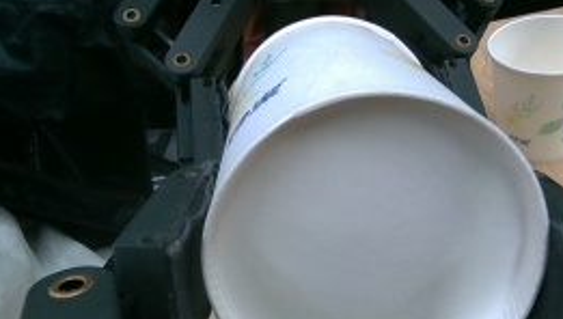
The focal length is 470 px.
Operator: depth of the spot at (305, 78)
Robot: Roughly 78 mm.
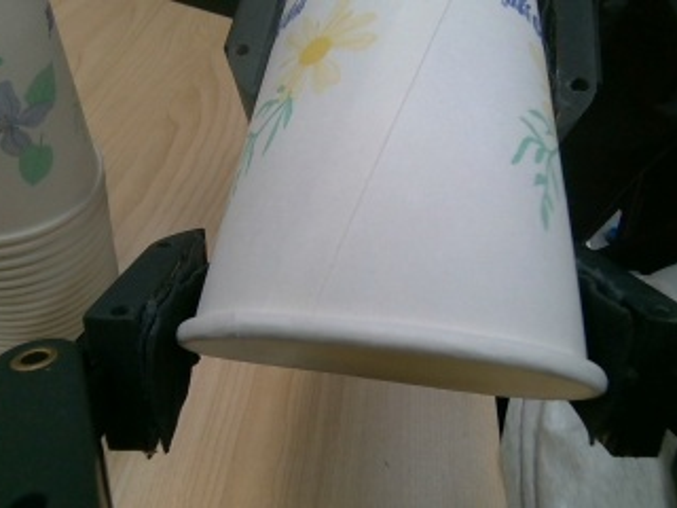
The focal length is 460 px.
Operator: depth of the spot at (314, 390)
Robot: Roughly 242 mm.
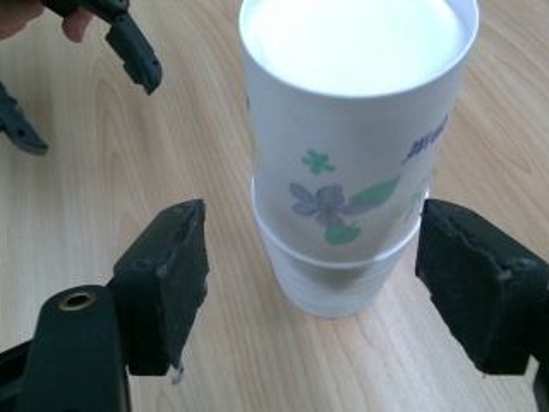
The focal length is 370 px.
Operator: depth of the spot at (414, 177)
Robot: Roughly 95 mm.
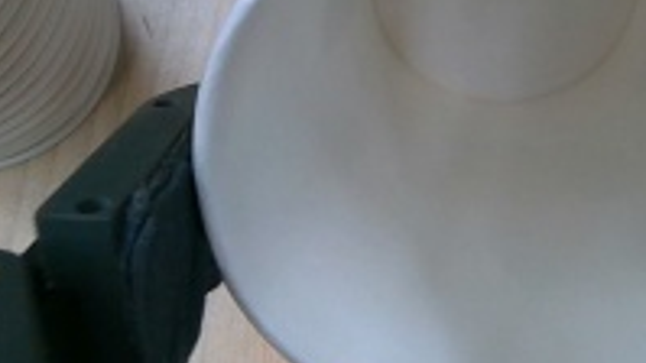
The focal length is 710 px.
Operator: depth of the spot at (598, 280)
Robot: Roughly 97 mm.
